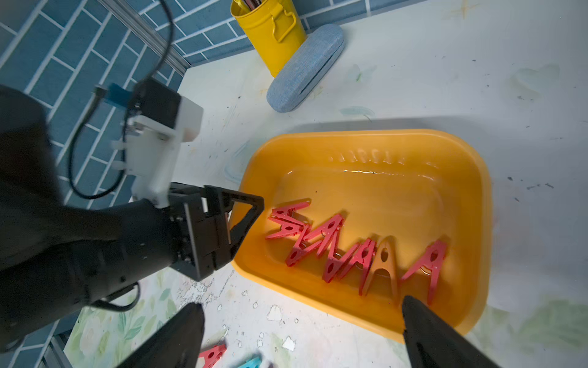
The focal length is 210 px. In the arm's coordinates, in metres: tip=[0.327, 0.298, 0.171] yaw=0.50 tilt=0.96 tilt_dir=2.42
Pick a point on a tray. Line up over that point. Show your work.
Tray: pixel (349, 137)
Going straight down, the gripper lands at: (360, 297)
Error right in the picture ≈ 0.015 m (as if seen from straight overhead; perspective puts the point's pixel left of the landing spot)
Error up in the picture ≈ 0.153 m
Picture right, in the arm's axes = (cos(yaw), sin(yaw)) = (cos(0.50), sin(0.50)) = (0.878, 0.479)
Picture up, in the arm's axes = (-sin(yaw), cos(yaw)) = (-0.479, 0.878)
Move = error right × picture right + error up × picture up = 0.015 × (0.878, 0.479) + 0.153 × (-0.479, 0.878) = (-0.060, 0.142) m
Target = tip + move = (0.327, 0.298) + (-0.060, 0.142) = (0.267, 0.440) m
Length of the move = √((-0.060)² + 0.142²) = 0.154 m
Already lined up (within 0.02 m)? 0.154 ≥ 0.02, so no
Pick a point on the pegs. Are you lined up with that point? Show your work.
Pegs: pixel (331, 252)
Going straight down, the gripper lands at: (360, 297)
Error right in the picture ≈ -0.030 m
Error up in the picture ≈ 0.046 m
Picture right, in the arm's axes = (cos(yaw), sin(yaw)) = (cos(0.50), sin(0.50)) = (0.878, 0.479)
Picture up, in the arm's axes = (-sin(yaw), cos(yaw)) = (-0.479, 0.878)
Move = error right × picture right + error up × picture up = -0.030 × (0.878, 0.479) + 0.046 × (-0.479, 0.878) = (-0.048, 0.026) m
Target = tip + move = (0.327, 0.298) + (-0.048, 0.026) = (0.279, 0.324) m
Length of the move = √((-0.048)² + 0.026²) = 0.055 m
Lined up (within 0.02 m)? 0.055 ≥ 0.02, so no
